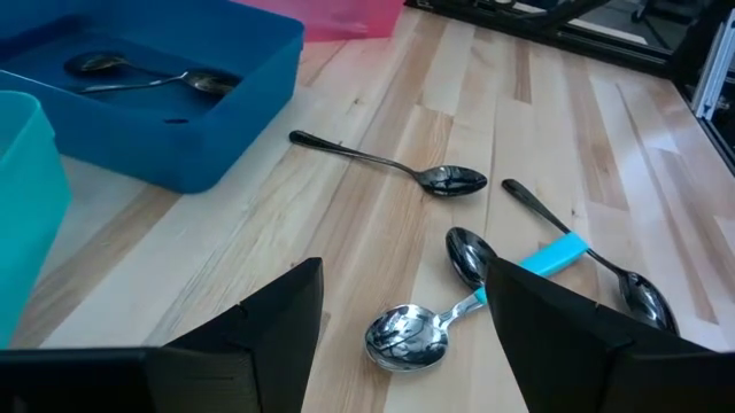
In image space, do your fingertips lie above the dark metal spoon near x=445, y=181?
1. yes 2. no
2

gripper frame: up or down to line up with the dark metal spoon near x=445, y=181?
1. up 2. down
2

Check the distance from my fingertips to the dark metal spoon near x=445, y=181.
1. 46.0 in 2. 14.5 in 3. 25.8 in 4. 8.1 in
4

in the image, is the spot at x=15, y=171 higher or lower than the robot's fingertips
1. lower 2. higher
2

